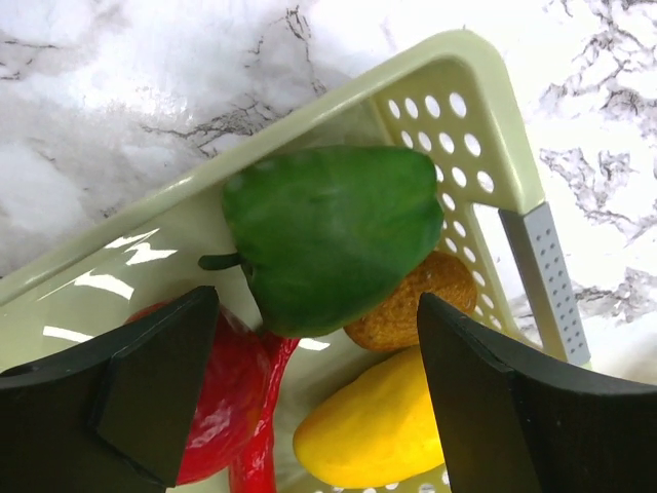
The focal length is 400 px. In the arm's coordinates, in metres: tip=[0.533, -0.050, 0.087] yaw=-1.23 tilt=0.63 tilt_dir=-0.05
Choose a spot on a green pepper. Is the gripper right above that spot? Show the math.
Green pepper: at (332, 225)
Where the gripper would land: (314, 302)
Gap right in the picture ≈ 0.004 m
Gap up in the picture ≈ 0.032 m
Picture right, in the arm's axes = (cos(yaw), sin(yaw)) = (cos(-1.23), sin(-1.23)) = (0.334, -0.942)
Picture up, in the arm's axes = (-sin(yaw), cos(yaw)) = (0.942, 0.334)
Move = gap right · picture right + gap up · picture up = 0.004 · (0.334, -0.942) + 0.032 · (0.942, 0.334) = (0.031, 0.007) m
Goal = tip + move = (0.533, -0.050) + (0.031, 0.007) = (0.564, -0.043) m
Length of the move = √(0.031² + 0.007²) = 0.032 m
Lined up (within 0.02 m)? 0.032 ≥ 0.02, so no
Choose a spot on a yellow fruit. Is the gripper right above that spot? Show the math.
Yellow fruit: at (373, 435)
Where the gripper would land: (314, 302)
Gap right in the picture ≈ 0.033 m
Gap up in the picture ≈ -0.086 m
Picture right, in the arm's axes = (cos(yaw), sin(yaw)) = (cos(-1.23), sin(-1.23)) = (0.334, -0.942)
Picture up, in the arm's axes = (-sin(yaw), cos(yaw)) = (0.942, 0.334)
Move = gap right · picture right + gap up · picture up = 0.033 · (0.334, -0.942) + (-0.086) · (0.942, 0.334) = (-0.070, -0.060) m
Goal = tip + move = (0.533, -0.050) + (-0.070, -0.060) = (0.463, -0.110) m
Length of the move = √((-0.070)² + (-0.060)²) = 0.092 m
Lined up (within 0.02 m)? 0.092 ≥ 0.02, so no
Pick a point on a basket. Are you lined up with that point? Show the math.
Basket: at (441, 100)
Where the gripper would land: (314, 302)
Gap right in the picture ≈ 0.044 m
Gap up in the picture ≈ 0.070 m
Picture right, in the arm's axes = (cos(yaw), sin(yaw)) = (cos(-1.23), sin(-1.23)) = (0.334, -0.942)
Picture up, in the arm's axes = (-sin(yaw), cos(yaw)) = (0.942, 0.334)
Move = gap right · picture right + gap up · picture up = 0.044 · (0.334, -0.942) + 0.070 · (0.942, 0.334) = (0.081, -0.018) m
Goal = tip + move = (0.533, -0.050) + (0.081, -0.018) = (0.614, -0.068) m
Length of the move = √(0.081² + (-0.018)²) = 0.083 m
Lined up (within 0.02 m)? 0.083 ≥ 0.02, so no
